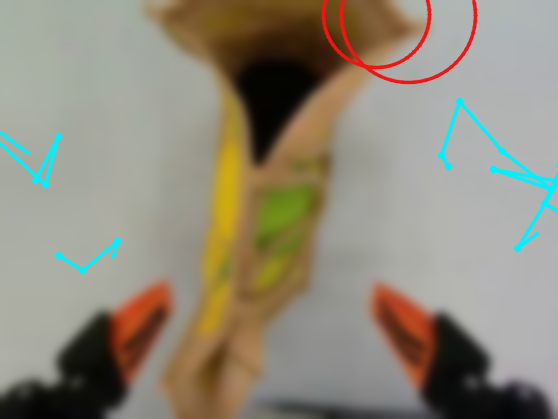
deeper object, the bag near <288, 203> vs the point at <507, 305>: The point at <507, 305>
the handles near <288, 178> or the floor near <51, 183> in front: The handles
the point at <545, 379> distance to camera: 581 millimetres
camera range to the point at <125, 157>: 546 millimetres
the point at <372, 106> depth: 518 millimetres
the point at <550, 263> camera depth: 548 millimetres
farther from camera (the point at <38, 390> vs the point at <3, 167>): The point at <3, 167>
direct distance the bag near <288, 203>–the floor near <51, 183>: 553 millimetres
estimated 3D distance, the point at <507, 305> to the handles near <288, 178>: 648 millimetres
